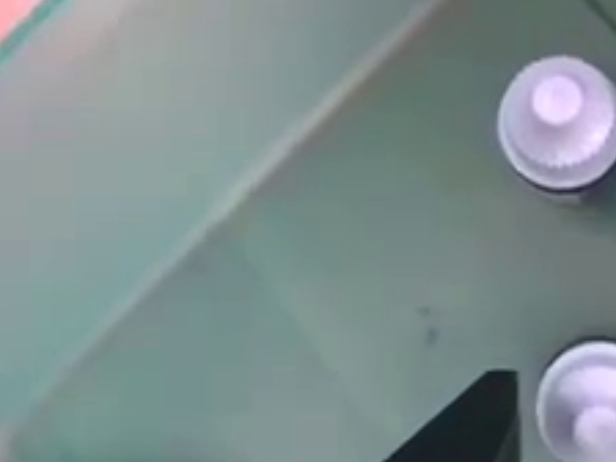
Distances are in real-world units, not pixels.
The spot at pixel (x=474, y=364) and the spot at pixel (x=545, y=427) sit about 1.5 inches from each other.
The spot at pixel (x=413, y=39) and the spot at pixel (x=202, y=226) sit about 2.0 inches from each other.
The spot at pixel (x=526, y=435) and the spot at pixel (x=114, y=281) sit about 3.1 inches from each other.
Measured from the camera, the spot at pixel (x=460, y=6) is 6.2 inches away.
